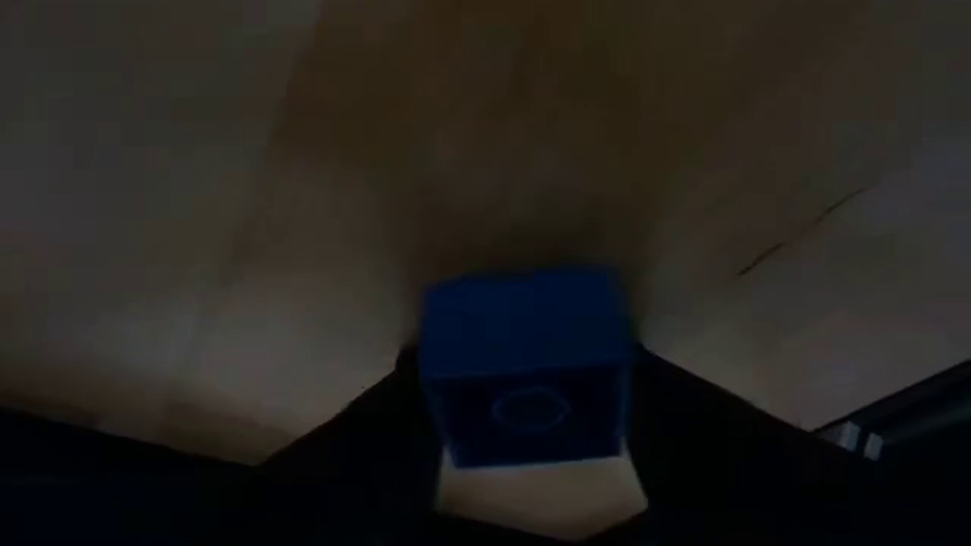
Grasp planning: width of the small blue block seen at (527, 334), in millimeters? Number only. 33
